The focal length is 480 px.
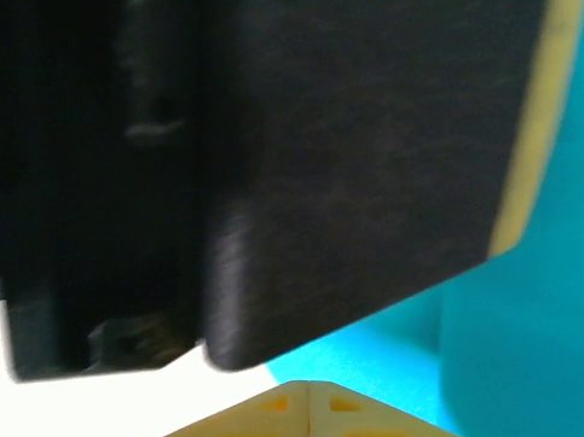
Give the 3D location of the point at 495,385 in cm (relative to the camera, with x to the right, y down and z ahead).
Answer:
(4.3, 3.6, 9.8)

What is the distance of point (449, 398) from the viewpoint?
10.4 centimetres

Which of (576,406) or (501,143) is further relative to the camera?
(576,406)

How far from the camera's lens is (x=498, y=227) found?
5.7 centimetres

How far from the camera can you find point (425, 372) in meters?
0.11

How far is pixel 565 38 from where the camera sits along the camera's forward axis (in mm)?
49

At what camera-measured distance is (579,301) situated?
0.09 m

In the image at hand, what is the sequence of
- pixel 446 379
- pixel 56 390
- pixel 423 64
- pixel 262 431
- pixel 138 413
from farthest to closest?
1. pixel 56 390
2. pixel 138 413
3. pixel 446 379
4. pixel 262 431
5. pixel 423 64

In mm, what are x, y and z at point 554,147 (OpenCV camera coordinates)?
(48, -13, 85)

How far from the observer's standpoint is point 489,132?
50 mm

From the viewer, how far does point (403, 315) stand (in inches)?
4.21

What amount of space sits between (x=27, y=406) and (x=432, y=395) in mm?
176

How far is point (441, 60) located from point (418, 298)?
0.07 metres

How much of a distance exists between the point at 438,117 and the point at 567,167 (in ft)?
0.17

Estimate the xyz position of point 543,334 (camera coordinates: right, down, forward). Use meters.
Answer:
(0.050, 0.023, 0.092)

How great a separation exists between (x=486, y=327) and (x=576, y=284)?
0.064 ft

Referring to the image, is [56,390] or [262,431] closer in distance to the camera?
[262,431]

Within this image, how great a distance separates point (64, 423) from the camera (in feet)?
0.62

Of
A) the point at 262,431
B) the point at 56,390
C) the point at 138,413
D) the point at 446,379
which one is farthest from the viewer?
the point at 56,390

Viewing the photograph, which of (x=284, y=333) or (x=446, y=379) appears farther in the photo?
(x=446, y=379)

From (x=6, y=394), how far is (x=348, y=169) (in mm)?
223

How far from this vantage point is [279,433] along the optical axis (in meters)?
0.07

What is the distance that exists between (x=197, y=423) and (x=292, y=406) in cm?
1.6
